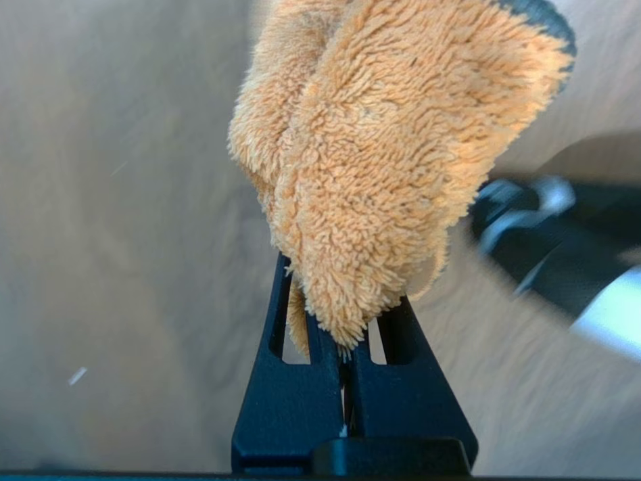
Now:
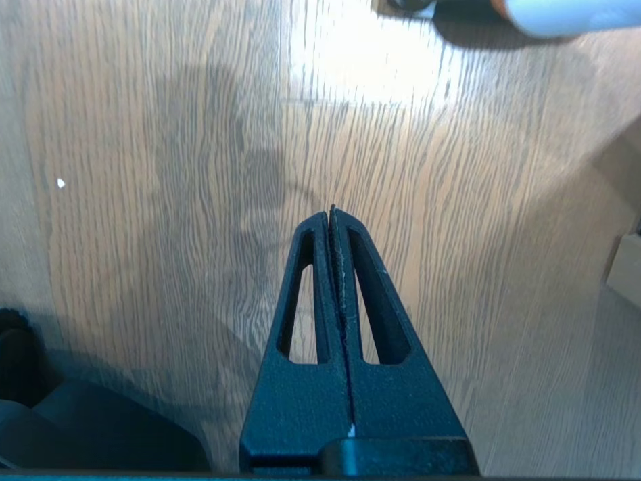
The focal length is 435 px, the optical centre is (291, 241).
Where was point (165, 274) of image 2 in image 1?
[204, 444]
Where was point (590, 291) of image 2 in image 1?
out of view
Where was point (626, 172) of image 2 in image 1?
out of view
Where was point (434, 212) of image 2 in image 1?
[514, 402]
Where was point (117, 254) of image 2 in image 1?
[151, 428]
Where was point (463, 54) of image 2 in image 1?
hidden
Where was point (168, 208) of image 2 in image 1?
[198, 394]
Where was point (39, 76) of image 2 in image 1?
[36, 283]
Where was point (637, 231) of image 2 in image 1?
out of view
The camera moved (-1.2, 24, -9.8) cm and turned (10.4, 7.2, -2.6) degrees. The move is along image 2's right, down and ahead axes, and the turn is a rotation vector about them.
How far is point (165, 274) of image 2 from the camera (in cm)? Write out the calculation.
Match in image 1: (204, 444)
Lens distortion: small
With the camera's turn undone = (204, 444) rotated by (-10.4, -7.2, 2.6) degrees = (119, 555)
Parallax in y = 555 - 274 = 281 px
Pixels from centre = 555 - 241 = 314 px
Depth = (focal length * move down - pixels from centre * move ahead) / parallax = (435 * 24 - 314 * (-9.8)) / 281 = (10440 - (-3077.2)) / 281 = 13517.2 / 281 = 48.1 cm
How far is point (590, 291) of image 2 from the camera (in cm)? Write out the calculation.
Match in image 1: out of view, so can't triangulate
Depth ≈ 47.7 cm
